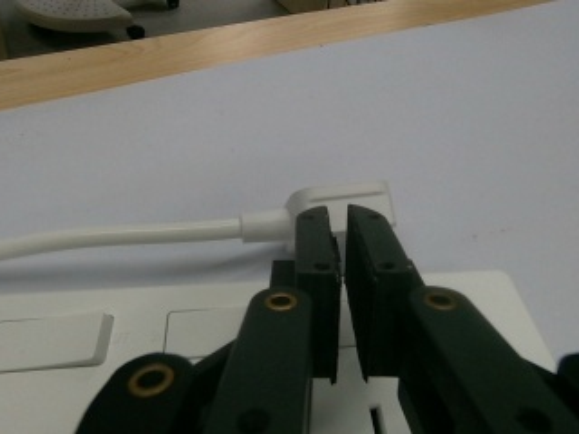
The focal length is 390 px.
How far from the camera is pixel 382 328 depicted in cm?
7.5

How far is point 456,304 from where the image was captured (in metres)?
0.068

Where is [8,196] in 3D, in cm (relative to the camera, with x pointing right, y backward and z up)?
(-11.9, -16.7, 0.9)

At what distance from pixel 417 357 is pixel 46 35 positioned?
1886mm

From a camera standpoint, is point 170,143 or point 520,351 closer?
point 520,351

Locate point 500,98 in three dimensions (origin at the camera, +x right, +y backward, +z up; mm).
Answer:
(132, -243, 74)

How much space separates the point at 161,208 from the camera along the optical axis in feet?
0.549

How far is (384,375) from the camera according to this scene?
0.251 ft

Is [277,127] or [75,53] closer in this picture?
[277,127]

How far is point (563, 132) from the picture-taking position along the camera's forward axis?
223mm

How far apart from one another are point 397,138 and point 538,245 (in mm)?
85

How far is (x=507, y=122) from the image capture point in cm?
22.7

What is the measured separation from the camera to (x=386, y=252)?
0.264ft

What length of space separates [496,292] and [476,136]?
12.3 cm

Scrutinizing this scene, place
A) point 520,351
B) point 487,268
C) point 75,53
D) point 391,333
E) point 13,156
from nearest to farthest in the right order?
1. point 391,333
2. point 520,351
3. point 487,268
4. point 13,156
5. point 75,53

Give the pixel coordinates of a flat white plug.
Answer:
[348, 198]

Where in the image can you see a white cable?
(78, 241)

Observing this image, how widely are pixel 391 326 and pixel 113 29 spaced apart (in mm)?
1797

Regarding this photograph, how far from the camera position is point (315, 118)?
0.216 meters
